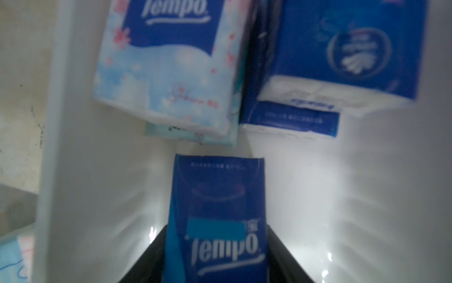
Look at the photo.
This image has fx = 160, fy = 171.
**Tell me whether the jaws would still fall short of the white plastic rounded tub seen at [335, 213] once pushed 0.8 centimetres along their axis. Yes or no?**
Yes

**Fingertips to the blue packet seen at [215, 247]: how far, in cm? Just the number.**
3

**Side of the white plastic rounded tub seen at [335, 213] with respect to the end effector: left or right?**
right

